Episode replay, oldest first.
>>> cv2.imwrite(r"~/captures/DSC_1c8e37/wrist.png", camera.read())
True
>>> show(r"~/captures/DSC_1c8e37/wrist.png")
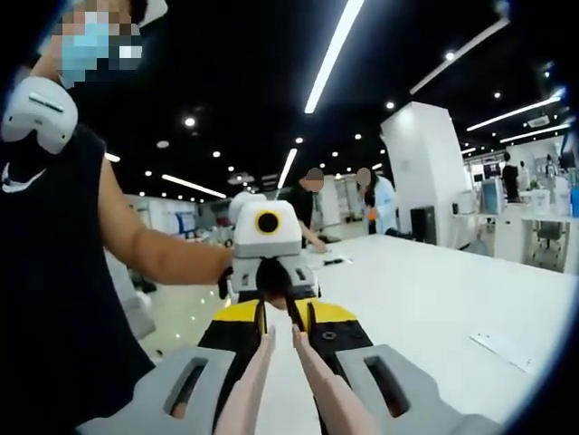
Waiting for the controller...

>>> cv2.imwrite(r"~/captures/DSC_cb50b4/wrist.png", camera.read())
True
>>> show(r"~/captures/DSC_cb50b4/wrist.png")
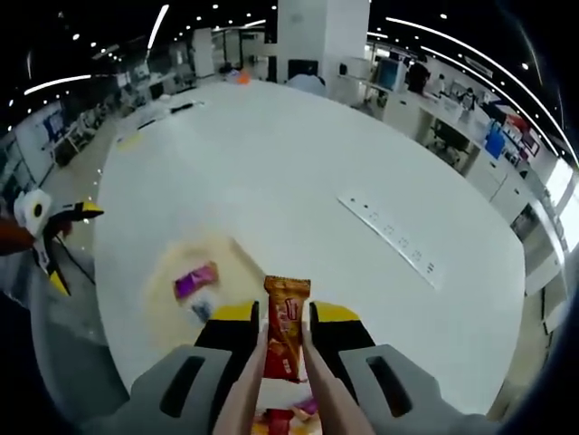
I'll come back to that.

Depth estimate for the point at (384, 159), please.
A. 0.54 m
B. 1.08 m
A
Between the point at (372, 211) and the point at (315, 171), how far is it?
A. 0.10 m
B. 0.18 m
B
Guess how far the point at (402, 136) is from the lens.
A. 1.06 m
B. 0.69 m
B
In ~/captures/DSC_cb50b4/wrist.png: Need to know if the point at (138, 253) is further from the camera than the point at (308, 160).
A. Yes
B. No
B
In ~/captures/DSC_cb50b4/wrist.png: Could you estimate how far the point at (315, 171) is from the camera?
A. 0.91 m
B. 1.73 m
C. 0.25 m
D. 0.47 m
D
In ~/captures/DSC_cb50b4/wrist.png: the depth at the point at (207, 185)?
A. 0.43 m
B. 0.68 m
A
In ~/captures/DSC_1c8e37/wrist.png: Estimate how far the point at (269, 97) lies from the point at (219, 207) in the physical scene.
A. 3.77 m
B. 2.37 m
A
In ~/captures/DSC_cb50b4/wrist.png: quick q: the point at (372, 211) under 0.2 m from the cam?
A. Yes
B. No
B
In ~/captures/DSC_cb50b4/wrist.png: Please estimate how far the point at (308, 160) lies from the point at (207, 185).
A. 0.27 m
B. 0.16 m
A
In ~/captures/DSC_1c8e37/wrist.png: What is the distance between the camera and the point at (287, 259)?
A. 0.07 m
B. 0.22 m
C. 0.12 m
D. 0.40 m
B
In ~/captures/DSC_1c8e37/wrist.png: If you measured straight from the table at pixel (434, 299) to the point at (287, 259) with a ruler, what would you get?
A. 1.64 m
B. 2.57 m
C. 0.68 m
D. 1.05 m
C
